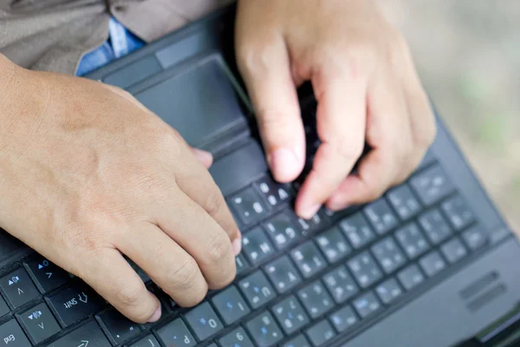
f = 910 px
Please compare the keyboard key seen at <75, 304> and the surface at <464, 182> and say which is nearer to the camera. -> The keyboard key seen at <75, 304> is in front.
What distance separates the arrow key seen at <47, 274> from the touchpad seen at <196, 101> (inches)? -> The distance is about 4.2 in.
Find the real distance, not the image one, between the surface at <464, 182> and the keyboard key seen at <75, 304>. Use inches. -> Looks like 8.1 in.
